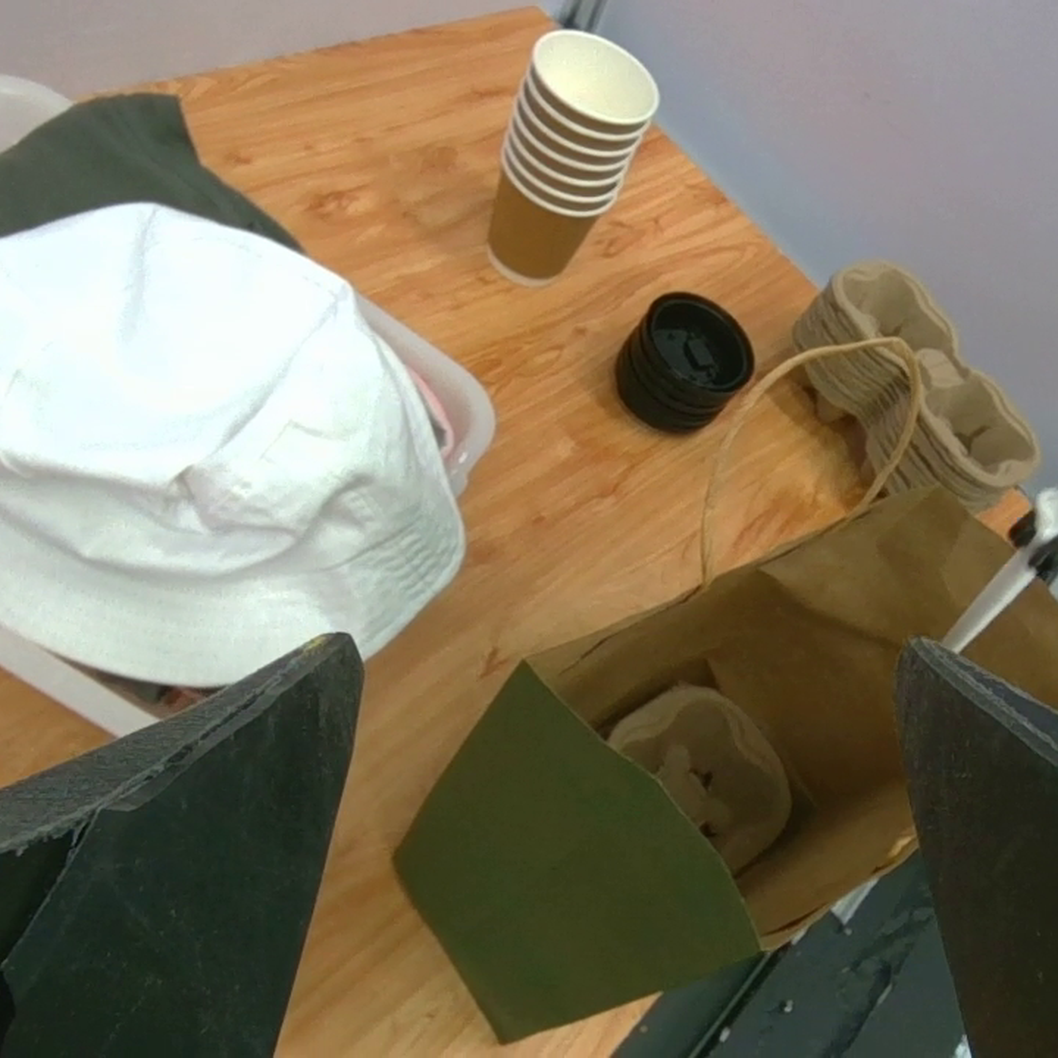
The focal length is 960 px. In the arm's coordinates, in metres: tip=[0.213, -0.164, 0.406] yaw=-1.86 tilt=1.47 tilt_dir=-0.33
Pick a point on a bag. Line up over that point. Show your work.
Bag: at (581, 901)
Spot straight below the gripper: (334, 1001)
Offset right in the image ≈ 0.065 m
Offset up in the image ≈ 0.015 m
Image right, in the arm's axes = (cos(yaw), sin(yaw)) = (cos(-1.86), sin(-1.86)) = (-0.285, -0.958)
Image up, in the arm's axes = (-sin(yaw), cos(yaw)) = (0.958, -0.285)
Move = offset right × image right + offset up × image up = 0.065 × (-0.285, -0.958) + 0.015 × (0.958, -0.285) = (-0.004, -0.067) m
New position = tip + move = (0.213, -0.164) + (-0.004, -0.067) = (0.209, -0.231) m
Distance to move = √((-0.004)² + (-0.067)²) = 0.067 m
Lined up already (within 0.02 m)? 0.067 ≥ 0.02, so no
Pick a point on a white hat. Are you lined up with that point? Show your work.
White hat: at (137, 420)
Spot straight below the gripper: (334, 1001)
Offset right in the image ≈ -0.129 m
Offset up in the image ≈ 0.180 m
Image right, in the arm's axes = (cos(yaw), sin(yaw)) = (cos(-1.86), sin(-1.86)) = (-0.285, -0.958)
Image up, in the arm's axes = (-sin(yaw), cos(yaw)) = (0.958, -0.285)
Move = offset right × image right + offset up × image up = -0.129 × (-0.285, -0.958) + 0.180 × (0.958, -0.285) = (0.209, 0.072) m
New position = tip + move = (0.213, -0.164) + (0.209, 0.072) = (0.422, -0.092) m
Distance to move = √(0.209² + 0.072²) = 0.221 m
Lined up (within 0.02 m)? 0.221 ≥ 0.02, so no
